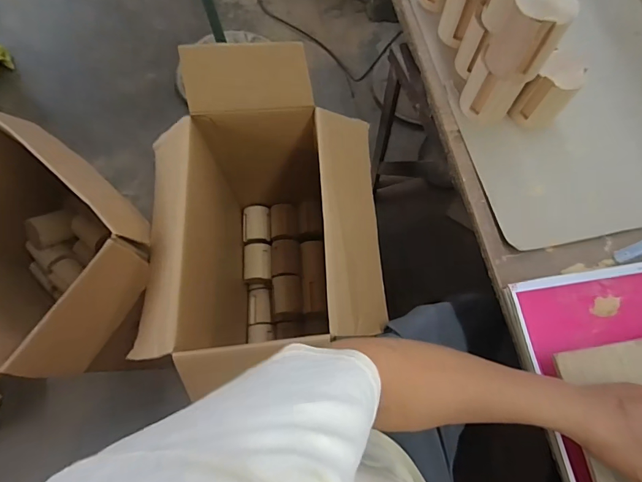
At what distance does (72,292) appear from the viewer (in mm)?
690

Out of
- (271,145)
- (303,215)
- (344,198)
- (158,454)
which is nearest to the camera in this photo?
(158,454)

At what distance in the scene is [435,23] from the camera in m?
0.671

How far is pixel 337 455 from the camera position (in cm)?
22.4

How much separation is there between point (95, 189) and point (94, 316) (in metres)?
0.253

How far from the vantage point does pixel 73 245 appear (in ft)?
3.641

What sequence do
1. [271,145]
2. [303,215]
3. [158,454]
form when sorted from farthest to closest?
[303,215] > [271,145] > [158,454]

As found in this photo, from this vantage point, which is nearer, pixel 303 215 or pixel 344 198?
pixel 344 198

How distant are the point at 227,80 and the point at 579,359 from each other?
706 mm

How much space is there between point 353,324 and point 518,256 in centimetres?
28.4

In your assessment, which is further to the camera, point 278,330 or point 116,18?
point 116,18

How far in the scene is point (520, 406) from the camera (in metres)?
0.370

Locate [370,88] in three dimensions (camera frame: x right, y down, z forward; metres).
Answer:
(0.189, -0.565, 1.434)

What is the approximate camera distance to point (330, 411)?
0.806 ft

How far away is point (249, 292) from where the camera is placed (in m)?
1.182

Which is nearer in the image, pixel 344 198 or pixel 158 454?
pixel 158 454

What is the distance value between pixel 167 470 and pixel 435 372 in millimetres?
268

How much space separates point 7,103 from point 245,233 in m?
1.091

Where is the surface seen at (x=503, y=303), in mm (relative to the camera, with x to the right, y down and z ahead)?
(257, 87, 533)

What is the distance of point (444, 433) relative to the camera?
584 mm

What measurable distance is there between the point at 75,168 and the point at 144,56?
3.062ft

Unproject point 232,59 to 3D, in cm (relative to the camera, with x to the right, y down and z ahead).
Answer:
(-15.2, -32.1, 70.1)

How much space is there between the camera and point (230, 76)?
0.727m
